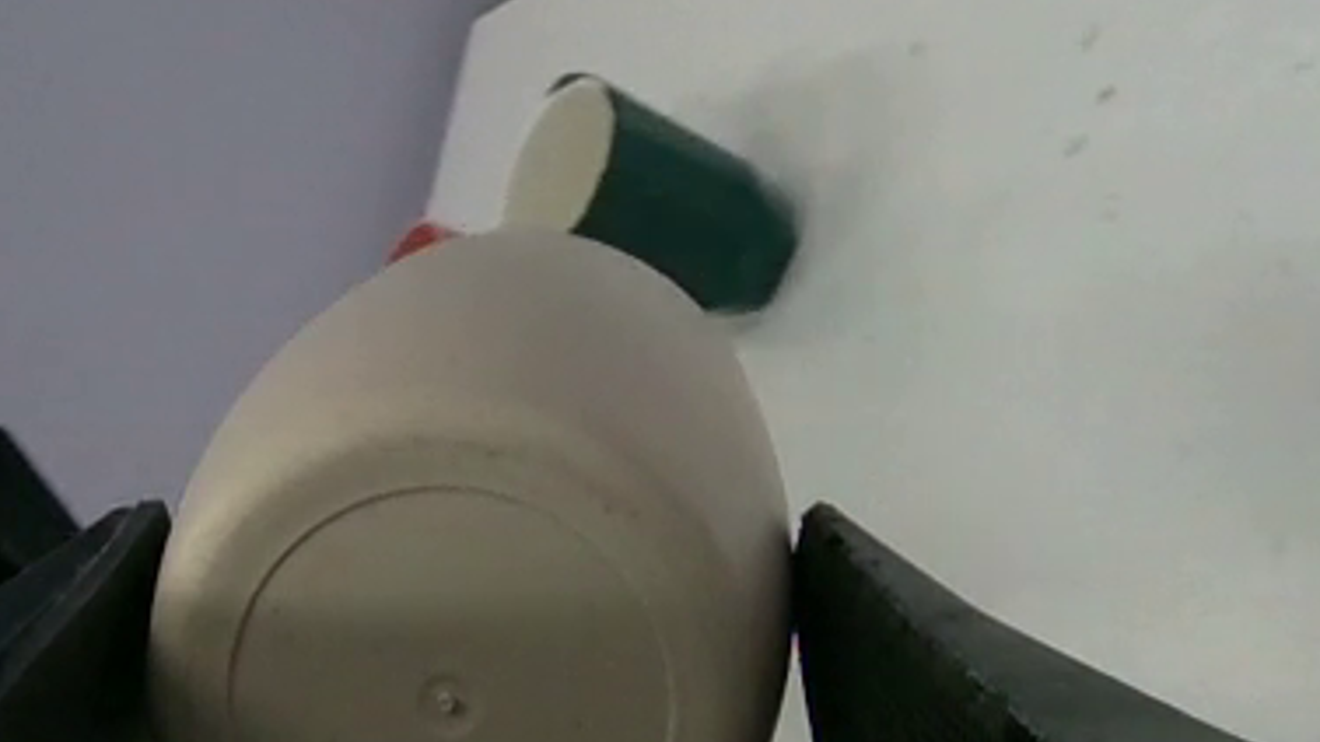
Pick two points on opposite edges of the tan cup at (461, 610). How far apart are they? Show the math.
Physical size ≈ 5.5 cm
Edge pixels: (155, 610), (786, 610)
Size in pixels = 786 − 155 = 631 px
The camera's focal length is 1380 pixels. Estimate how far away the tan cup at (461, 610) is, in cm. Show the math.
Depth = focal length × physical size / size in pixels = 1380 × 5.5 / 631 = 12.0 cm
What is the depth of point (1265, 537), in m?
0.382
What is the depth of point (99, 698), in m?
0.112
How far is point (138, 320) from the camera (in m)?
0.922
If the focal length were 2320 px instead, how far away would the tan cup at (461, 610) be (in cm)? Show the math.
Depth = focal length × physical size / size in pixels = 2320 × 5.5 / 631 = 20.2 cm
